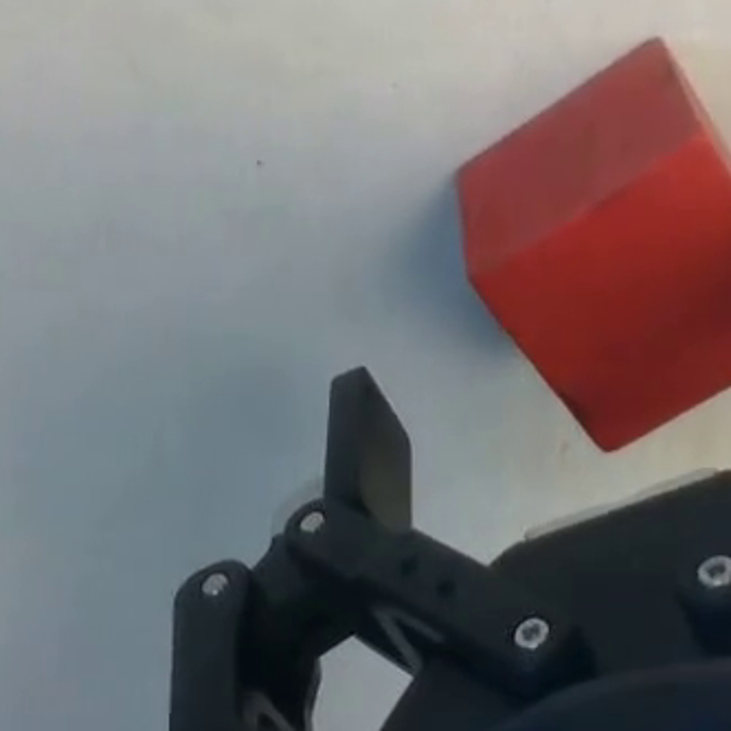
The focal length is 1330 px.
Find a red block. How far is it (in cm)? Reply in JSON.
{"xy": [624, 257], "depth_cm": 23.4}
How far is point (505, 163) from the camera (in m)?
0.27
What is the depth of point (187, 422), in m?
0.32
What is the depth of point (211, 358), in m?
0.31
